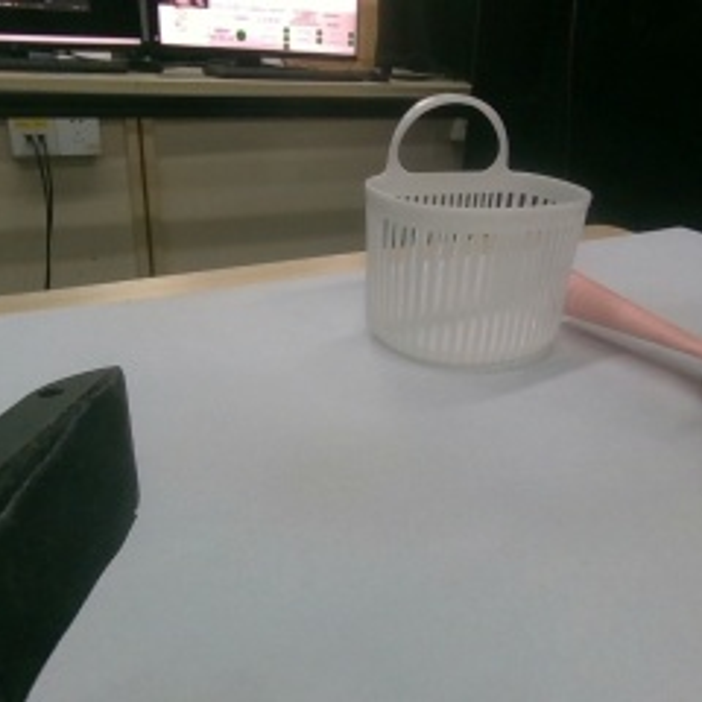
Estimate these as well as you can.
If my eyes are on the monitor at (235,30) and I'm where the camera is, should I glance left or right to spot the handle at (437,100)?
right

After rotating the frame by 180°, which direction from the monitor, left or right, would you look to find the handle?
left

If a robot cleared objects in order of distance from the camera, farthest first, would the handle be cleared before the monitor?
no

